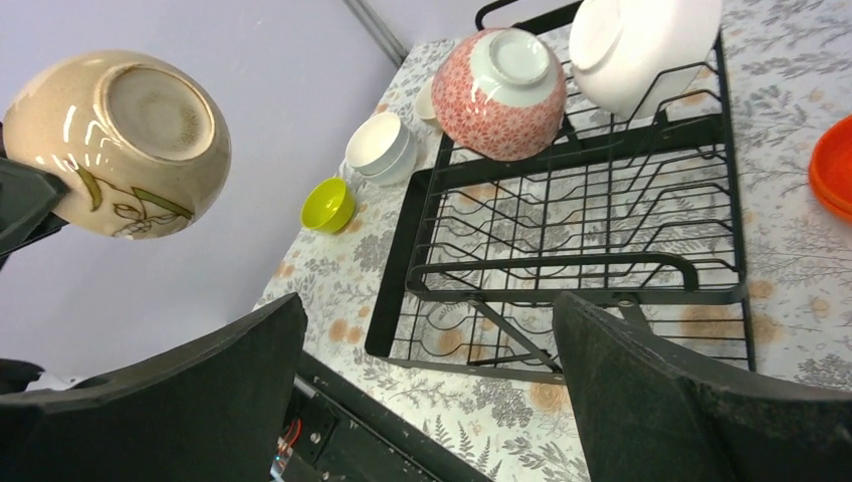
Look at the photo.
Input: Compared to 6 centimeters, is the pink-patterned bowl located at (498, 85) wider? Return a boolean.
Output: True
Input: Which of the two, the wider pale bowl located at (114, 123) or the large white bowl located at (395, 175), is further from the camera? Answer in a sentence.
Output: It's the large white bowl.
